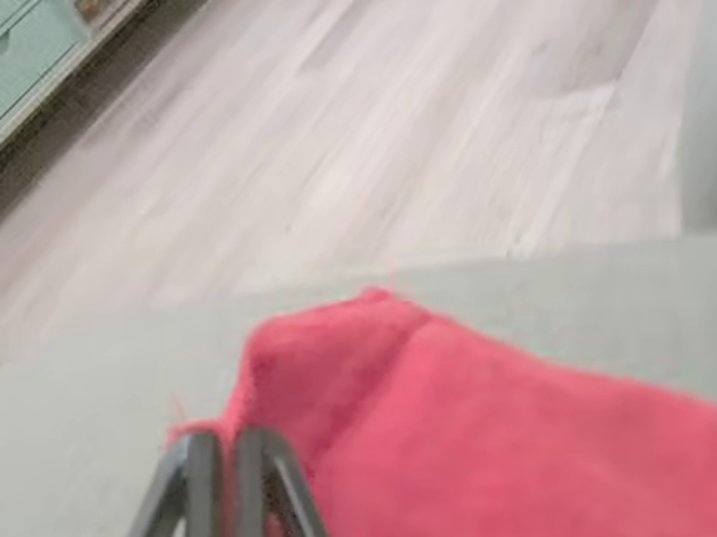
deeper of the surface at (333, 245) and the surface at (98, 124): the surface at (98, 124)
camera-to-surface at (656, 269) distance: 33.3 centimeters
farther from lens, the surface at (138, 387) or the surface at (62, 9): the surface at (62, 9)
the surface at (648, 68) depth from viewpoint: 119.5 centimeters
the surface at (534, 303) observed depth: 34.3 centimeters
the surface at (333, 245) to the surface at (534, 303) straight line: 89.6 centimeters
